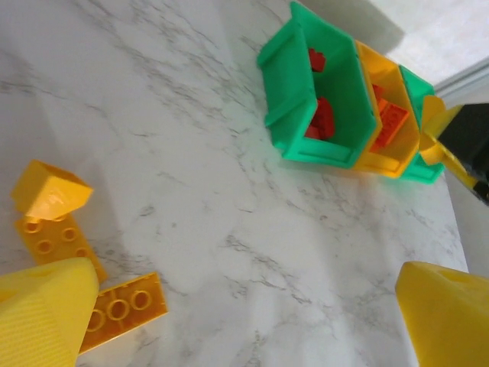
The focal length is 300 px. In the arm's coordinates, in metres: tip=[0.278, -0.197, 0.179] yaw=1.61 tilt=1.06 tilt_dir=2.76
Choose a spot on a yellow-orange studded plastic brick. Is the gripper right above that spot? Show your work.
Yellow-orange studded plastic brick: at (130, 305)
Going straight down, the gripper lands at: (119, 291)
Error right in the image ~ 0.009 m
Error up in the image ~ -0.008 m
Image right, in the arm's axes = (cos(yaw), sin(yaw)) = (cos(1.61), sin(1.61)) = (-0.039, 0.999)
Image up, in the arm's axes = (-sin(yaw), cos(yaw)) = (-0.999, -0.039)
Move = error right * image right + error up * image up = 0.009 * (-0.039, 0.999) + (-0.008) * (-0.999, -0.039) = (0.008, 0.009) m
Target = tip + move = (0.278, -0.197) + (0.008, 0.009) = (0.286, -0.188) m
Distance to move = sqrt(0.008**2 + 0.009**2) = 0.012 m
Lined up (within 0.02 m)? 0.012 < 0.02, so yes
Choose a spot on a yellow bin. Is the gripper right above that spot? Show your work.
Yellow bin: at (390, 160)
Going straight down, the gripper lands at: (119, 291)
Error right in the image ~ 0.342 m
Error up in the image ~ 0.195 m
Image right, in the arm's axes = (cos(yaw), sin(yaw)) = (cos(1.61), sin(1.61)) = (-0.039, 0.999)
Image up, in the arm's axes = (-sin(yaw), cos(yaw)) = (-0.999, -0.039)
Move = error right * image right + error up * image up = 0.342 * (-0.039, 0.999) + 0.195 * (-0.999, -0.039) = (-0.208, 0.334) m
Target = tip + move = (0.278, -0.197) + (-0.208, 0.334) = (0.070, 0.137) m
Distance to move = sqrt((-0.208)**2 + 0.334**2) = 0.393 m
Lined up (within 0.02 m)? 0.393 >= 0.02, so no
